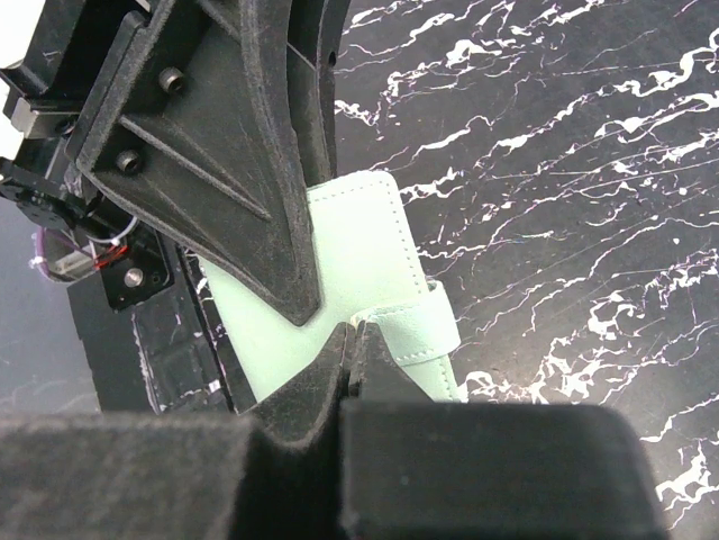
- Point (x=203, y=395) vs point (x=597, y=438): is the first one nearer the camera?
- no
- Point (x=229, y=402) vs point (x=200, y=36): is the first one nearer the camera?
- no
- Point (x=400, y=317) vs point (x=593, y=282): is the first one nearer the camera?
- yes
- I want to know how far point (x=561, y=153) is from the camera.
- 0.455 meters
- dist point (x=597, y=438) to point (x=593, y=282)?
- 0.422 meters
